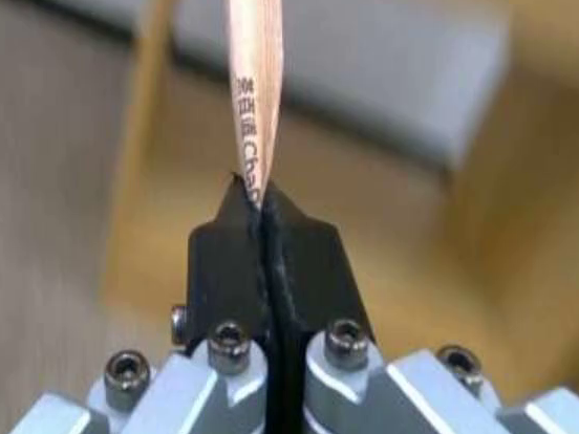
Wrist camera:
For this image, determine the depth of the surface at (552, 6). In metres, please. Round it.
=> Looks like 0.50 metres.
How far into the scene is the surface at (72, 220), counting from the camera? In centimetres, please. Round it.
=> Around 65 centimetres.
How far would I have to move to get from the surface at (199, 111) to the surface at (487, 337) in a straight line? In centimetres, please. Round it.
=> Around 45 centimetres, point to point.
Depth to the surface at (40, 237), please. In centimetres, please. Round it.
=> Around 61 centimetres.
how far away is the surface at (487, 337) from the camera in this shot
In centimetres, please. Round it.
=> The camera is 66 centimetres from the surface at (487, 337).
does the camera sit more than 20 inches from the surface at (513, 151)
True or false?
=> True
